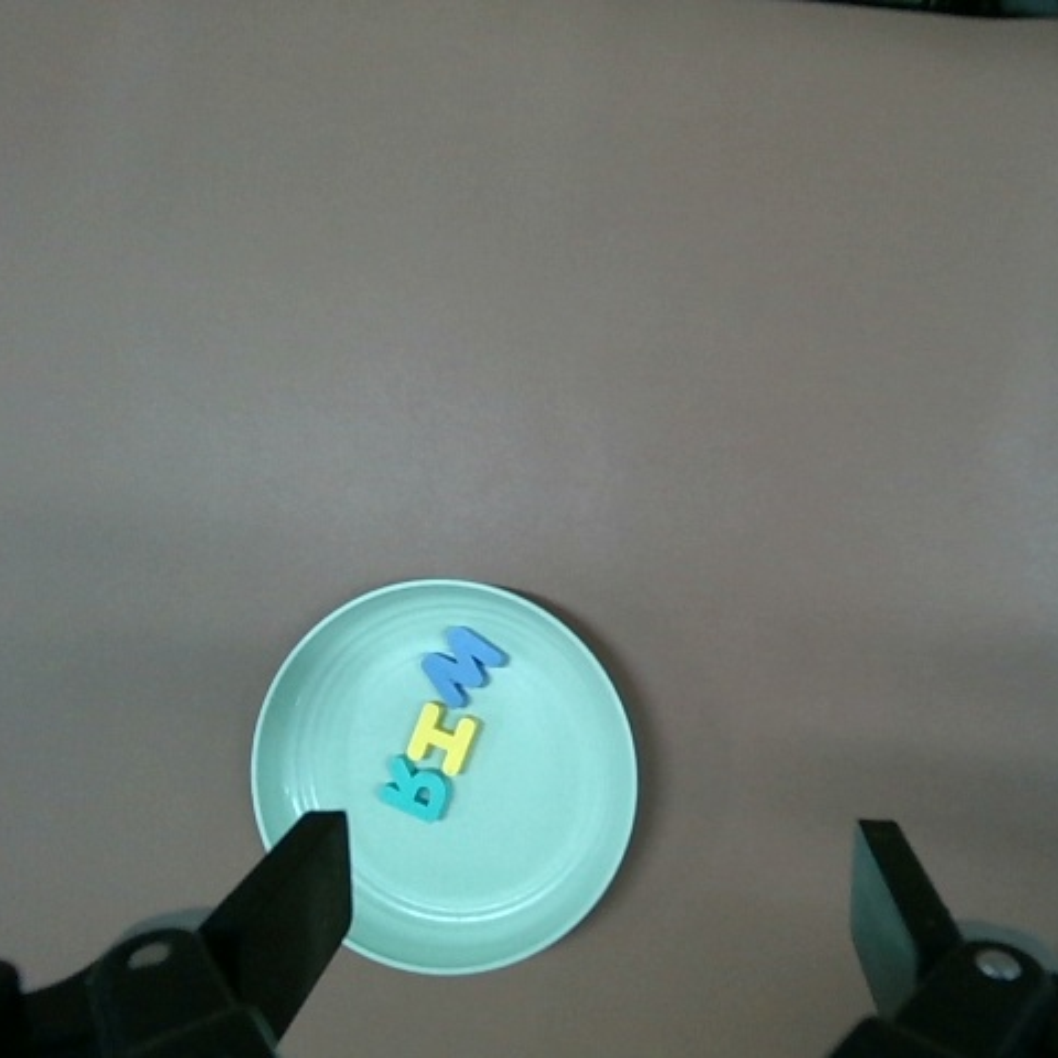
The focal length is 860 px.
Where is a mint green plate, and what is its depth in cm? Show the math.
Location: (470, 891)
Edge pixels: (322, 620), (574, 927)
Size in pixels = √((574 - 322)² + (927 - 620)²) = 397 px
Physical size ≈ 20.0 cm
Distance from the camera = focal length × physical size / size in pixels = 860 × 20.0 / 397 = 43.3 cm
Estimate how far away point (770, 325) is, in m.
0.448
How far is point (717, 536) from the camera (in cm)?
44.7
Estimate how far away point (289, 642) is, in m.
0.463
